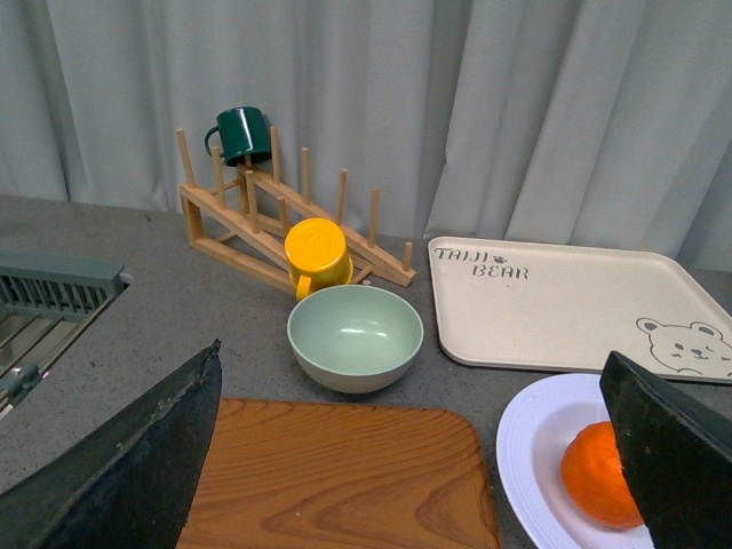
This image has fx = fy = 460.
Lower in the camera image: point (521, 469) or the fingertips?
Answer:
point (521, 469)
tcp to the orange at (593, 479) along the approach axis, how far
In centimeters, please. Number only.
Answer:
14
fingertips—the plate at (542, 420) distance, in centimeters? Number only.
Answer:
37
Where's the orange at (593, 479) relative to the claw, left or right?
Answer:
right
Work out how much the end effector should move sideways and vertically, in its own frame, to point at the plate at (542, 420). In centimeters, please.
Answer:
15 to the right, then 25 down
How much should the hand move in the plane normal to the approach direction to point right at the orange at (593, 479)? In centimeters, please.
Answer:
16 to the right, then 24 down
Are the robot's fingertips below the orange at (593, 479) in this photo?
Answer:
no
